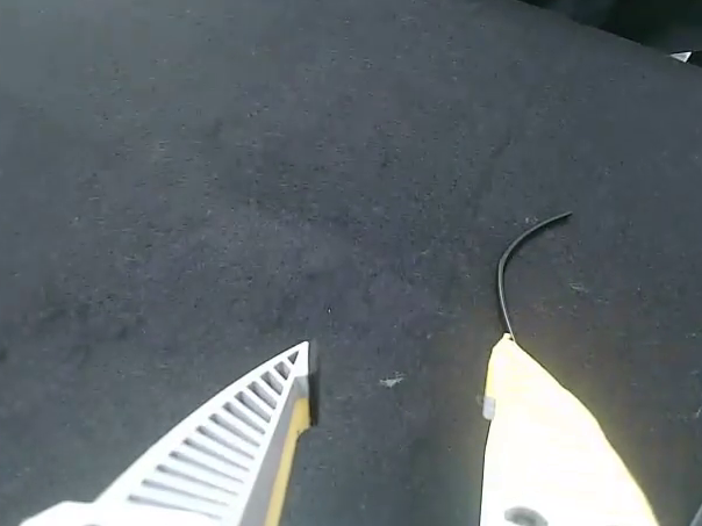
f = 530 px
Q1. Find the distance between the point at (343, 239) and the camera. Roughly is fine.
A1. 0.25 metres, roughly.

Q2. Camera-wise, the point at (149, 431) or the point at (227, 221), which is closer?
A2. I'd say the point at (149, 431).

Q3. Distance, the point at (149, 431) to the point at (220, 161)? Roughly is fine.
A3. 0.14 metres or so.

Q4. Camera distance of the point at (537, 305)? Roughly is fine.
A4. Somewhere near 0.25 metres.

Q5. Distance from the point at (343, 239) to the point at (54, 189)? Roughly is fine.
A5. Roughly 0.14 metres.

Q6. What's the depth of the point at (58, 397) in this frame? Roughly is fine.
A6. Approximately 0.20 metres.

